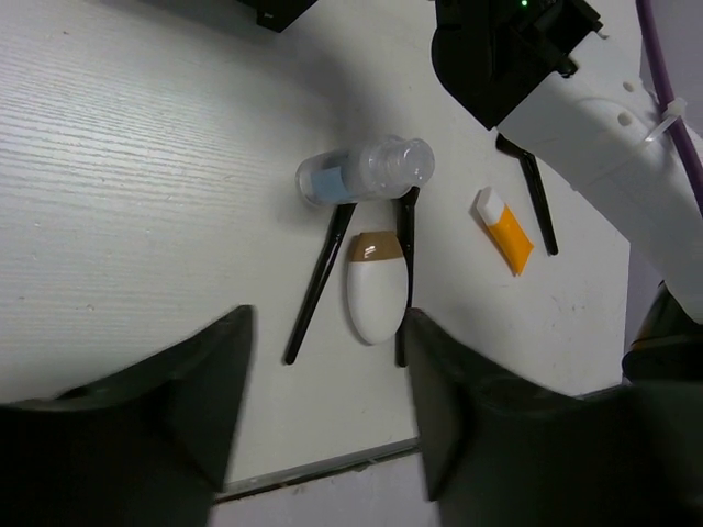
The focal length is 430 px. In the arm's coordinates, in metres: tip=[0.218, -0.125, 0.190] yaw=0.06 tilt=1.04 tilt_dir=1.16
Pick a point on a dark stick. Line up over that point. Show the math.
Dark stick: pixel (343, 214)
Spot straight below the gripper: (175, 290)
Gap right in the image ~ 0.133 m
Gap up in the image ~ 0.059 m
Image right, in the arm's axes = (cos(yaw), sin(yaw)) = (cos(0.06), sin(0.06)) = (0.998, 0.060)
Image up, in the arm's axes = (-sin(yaw), cos(yaw)) = (-0.060, 0.998)
Move = gap right * image right + gap up * image up = 0.133 * (0.998, 0.060) + 0.059 * (-0.060, 0.998) = (0.129, 0.067) m
New position = tip + move = (0.218, -0.125) + (0.129, 0.067) = (0.347, -0.058) m
Distance to move = sqrt(0.129**2 + 0.067**2) = 0.145 m
Lined up to begin with (within 0.02 m)? 0.145 >= 0.02, so no
